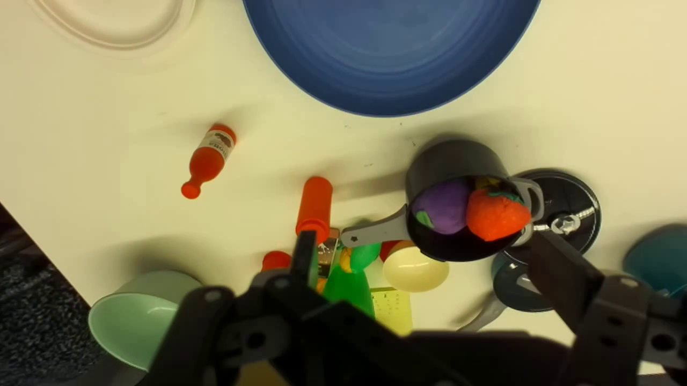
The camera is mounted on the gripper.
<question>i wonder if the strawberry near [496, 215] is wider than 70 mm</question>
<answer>No.</answer>
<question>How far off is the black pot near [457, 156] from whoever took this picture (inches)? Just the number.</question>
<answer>15.2</answer>
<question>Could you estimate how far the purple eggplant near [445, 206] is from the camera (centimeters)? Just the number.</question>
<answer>38.5</answer>
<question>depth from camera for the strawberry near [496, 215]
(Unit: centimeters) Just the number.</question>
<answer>35.7</answer>
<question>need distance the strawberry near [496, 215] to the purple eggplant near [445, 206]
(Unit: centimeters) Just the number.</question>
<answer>4.9</answer>
